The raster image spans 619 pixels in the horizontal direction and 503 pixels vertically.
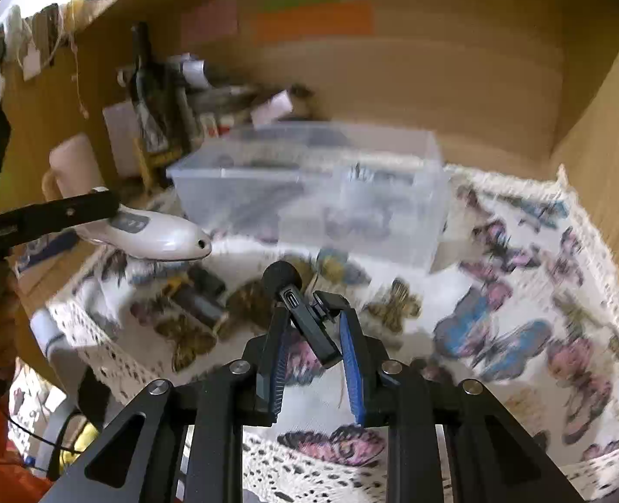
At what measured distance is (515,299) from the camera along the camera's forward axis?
0.17 metres

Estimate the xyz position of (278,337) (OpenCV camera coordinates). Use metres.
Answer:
(-0.011, 0.031, 0.092)

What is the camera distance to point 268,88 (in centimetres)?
41.2

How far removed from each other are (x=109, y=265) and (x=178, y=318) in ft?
0.43

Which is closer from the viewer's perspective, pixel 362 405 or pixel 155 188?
pixel 362 405

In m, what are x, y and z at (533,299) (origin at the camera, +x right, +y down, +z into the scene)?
(0.190, 0.041, 0.166)

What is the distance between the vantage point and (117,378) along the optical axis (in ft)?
0.47

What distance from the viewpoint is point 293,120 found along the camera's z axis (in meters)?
0.39

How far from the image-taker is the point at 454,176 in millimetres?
326

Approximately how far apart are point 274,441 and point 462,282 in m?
0.18

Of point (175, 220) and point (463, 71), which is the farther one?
point (463, 71)

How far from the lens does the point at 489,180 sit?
307mm

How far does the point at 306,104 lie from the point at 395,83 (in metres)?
0.16

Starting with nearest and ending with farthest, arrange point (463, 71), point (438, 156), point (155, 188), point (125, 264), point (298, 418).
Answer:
point (298, 418), point (438, 156), point (125, 264), point (463, 71), point (155, 188)

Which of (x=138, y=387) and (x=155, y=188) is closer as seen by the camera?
(x=138, y=387)

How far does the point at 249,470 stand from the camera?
0.10 m

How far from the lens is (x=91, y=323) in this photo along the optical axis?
0.18 meters

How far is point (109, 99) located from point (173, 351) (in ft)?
1.59

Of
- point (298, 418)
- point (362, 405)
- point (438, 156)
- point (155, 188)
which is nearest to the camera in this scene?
point (362, 405)

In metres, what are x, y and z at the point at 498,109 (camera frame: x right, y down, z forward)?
(0.290, -0.219, 0.292)

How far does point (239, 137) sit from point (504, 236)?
1.158 feet

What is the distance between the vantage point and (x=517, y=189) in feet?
0.93

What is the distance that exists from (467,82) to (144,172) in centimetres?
56.1
